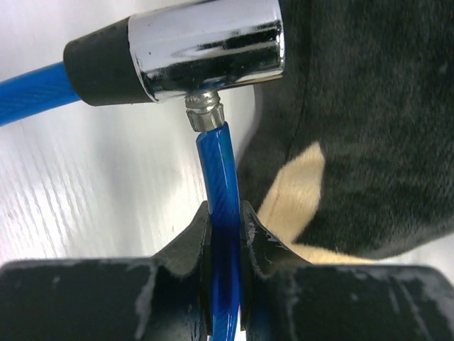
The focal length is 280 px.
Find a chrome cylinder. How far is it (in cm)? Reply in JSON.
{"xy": [206, 45], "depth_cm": 6.9}
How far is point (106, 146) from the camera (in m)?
0.168
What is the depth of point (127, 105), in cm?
17.0
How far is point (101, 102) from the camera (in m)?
0.078
